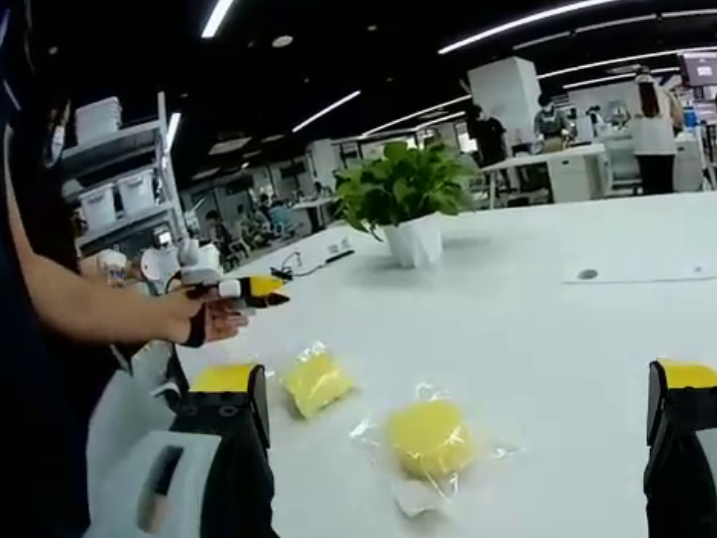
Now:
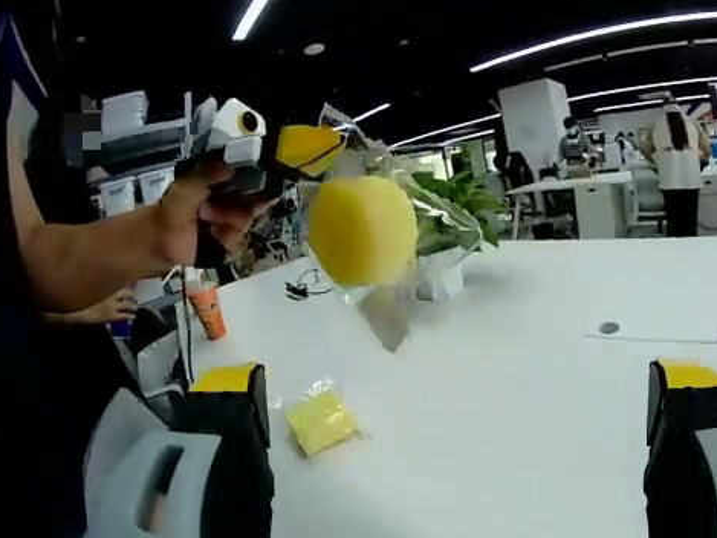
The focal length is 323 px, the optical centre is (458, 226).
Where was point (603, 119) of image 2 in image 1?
[573, 95]
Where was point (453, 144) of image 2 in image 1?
[425, 128]
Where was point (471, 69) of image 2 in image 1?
[440, 51]
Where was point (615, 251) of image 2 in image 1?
[590, 210]
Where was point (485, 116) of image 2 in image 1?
[455, 98]
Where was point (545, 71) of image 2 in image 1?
[513, 49]
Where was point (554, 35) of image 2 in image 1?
[521, 14]
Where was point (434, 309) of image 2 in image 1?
[417, 274]
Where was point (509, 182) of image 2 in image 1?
[483, 158]
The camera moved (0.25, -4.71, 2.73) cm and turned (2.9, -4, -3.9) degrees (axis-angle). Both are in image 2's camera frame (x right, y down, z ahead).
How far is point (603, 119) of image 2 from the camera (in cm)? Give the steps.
Match in image 1: (573, 95)
Lens distortion: too large to triangulate
Estimated depth ≈ 546.3 cm
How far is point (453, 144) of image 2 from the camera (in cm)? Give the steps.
Match in image 1: (425, 128)
Lens distortion: small
Corrected for the turn = (425, 128) rotated by (-2.9, 4, 3.9) degrees = (454, 145)
Disparity in x = 454 − 453 = 1 px, too small to triangulate
Estimated depth ≈ 557.0 cm
